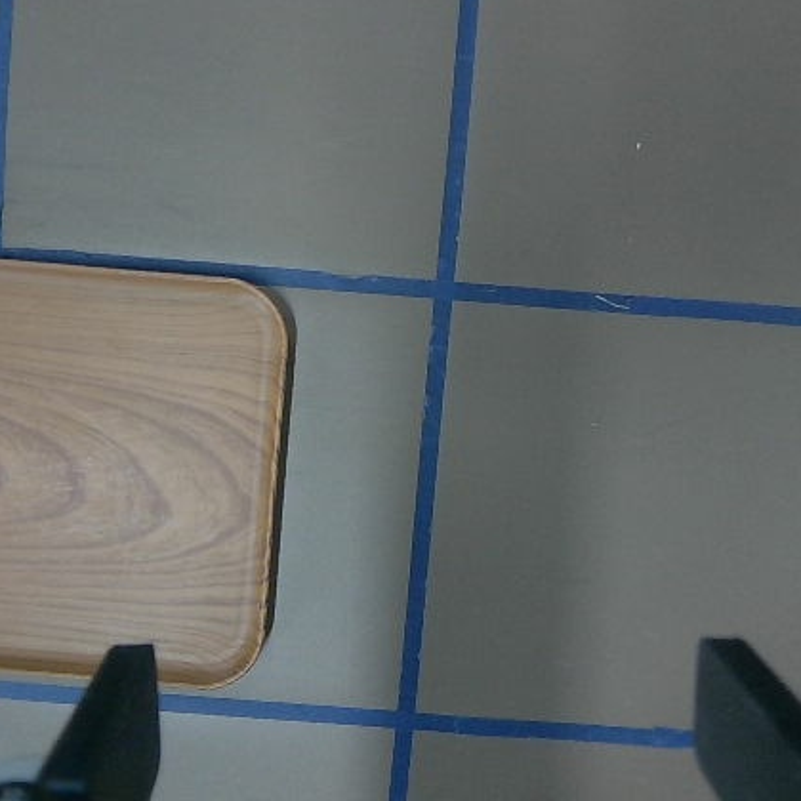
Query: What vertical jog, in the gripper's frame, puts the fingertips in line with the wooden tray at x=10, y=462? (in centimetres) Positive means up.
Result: -4.2
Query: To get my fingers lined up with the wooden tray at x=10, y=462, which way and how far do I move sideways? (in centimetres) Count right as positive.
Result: -20.2
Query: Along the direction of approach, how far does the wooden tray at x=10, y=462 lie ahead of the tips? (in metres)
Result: 0.319
